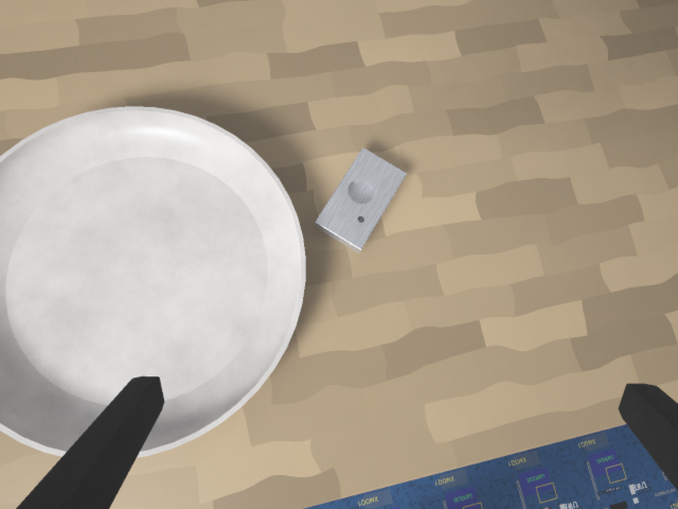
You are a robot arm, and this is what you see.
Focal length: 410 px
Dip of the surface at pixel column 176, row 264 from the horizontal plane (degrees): 0 degrees
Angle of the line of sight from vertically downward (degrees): 13 degrees
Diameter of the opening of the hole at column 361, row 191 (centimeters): 2.1 centimeters
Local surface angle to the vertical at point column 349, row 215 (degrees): 90 degrees
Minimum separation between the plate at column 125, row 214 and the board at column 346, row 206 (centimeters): 1.7 centimeters
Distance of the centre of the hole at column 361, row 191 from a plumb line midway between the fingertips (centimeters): 13.3 centimeters
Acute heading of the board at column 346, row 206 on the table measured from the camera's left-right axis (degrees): 59 degrees
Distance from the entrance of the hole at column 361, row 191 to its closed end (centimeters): 0.8 centimeters
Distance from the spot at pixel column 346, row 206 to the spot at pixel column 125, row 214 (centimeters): 17.4 centimeters
